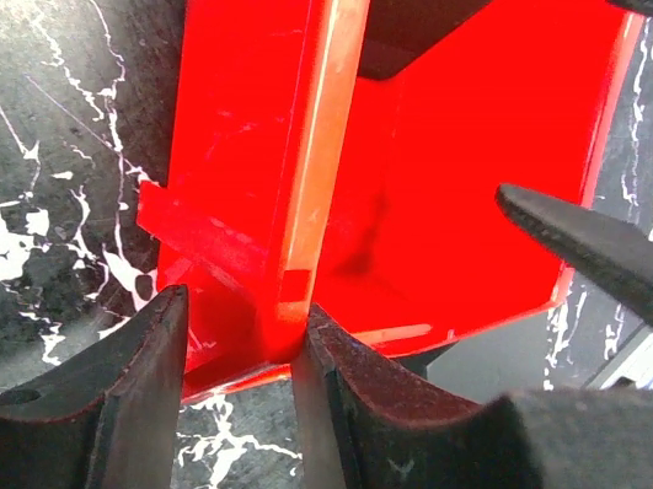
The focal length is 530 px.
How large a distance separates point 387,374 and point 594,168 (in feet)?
0.389

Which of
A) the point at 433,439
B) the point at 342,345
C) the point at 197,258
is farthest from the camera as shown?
the point at 197,258

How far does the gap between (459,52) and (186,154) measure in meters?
0.110

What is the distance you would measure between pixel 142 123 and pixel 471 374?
0.205m

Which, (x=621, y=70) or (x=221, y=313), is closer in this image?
(x=221, y=313)

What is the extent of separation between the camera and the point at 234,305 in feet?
0.412

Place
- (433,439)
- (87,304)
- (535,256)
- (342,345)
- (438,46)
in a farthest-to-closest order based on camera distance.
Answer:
1. (438,46)
2. (535,256)
3. (87,304)
4. (342,345)
5. (433,439)

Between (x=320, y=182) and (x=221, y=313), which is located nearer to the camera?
(x=320, y=182)

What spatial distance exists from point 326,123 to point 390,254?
0.415ft

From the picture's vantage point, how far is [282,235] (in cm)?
10.4

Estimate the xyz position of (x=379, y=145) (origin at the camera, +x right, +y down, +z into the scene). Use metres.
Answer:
(0.020, -0.039, 0.215)

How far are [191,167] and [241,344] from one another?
0.051 m

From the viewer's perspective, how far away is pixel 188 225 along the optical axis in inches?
5.32

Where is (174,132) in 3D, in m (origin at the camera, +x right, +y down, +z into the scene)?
(-0.048, -0.035, 0.162)

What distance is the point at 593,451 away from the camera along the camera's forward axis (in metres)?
0.034

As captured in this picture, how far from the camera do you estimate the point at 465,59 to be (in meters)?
0.196

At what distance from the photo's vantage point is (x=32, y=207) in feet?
0.457

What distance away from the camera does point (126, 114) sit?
0.492 ft

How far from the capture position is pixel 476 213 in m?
0.196

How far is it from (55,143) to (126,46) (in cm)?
3.4

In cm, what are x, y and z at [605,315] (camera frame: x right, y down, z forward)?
(21.0, 5.4, 44.1)

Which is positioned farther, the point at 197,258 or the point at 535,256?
the point at 535,256

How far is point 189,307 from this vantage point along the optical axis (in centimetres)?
14.9
